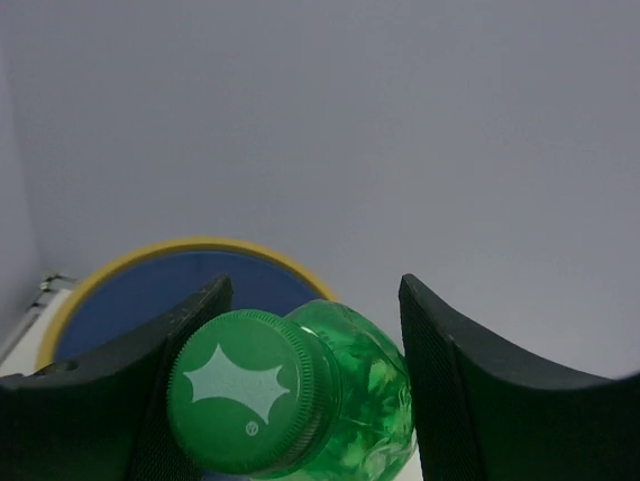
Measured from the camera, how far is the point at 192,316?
0.364 ft

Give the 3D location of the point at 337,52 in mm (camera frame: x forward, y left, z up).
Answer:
(449, -18, 195)

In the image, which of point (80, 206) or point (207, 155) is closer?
point (207, 155)

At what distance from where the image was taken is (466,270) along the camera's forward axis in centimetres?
60.9

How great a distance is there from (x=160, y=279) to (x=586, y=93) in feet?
1.553

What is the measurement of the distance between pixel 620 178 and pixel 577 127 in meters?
0.094

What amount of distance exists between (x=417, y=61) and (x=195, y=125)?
0.261m

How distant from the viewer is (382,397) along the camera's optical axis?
11.2 cm

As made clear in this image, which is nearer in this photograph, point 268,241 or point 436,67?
point 436,67

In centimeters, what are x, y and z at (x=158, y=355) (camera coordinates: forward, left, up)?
(8.9, 3.2, -2.3)

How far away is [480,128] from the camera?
1.578 feet

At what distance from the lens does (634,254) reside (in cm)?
56.2

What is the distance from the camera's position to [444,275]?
2.033ft

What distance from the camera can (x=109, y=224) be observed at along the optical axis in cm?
62.6

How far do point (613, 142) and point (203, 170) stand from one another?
48.3 centimetres

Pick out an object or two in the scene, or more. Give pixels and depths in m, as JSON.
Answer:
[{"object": "green bottle", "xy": [308, 400], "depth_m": 0.080}]

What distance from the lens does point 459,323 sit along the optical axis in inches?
3.92

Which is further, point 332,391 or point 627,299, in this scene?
point 627,299
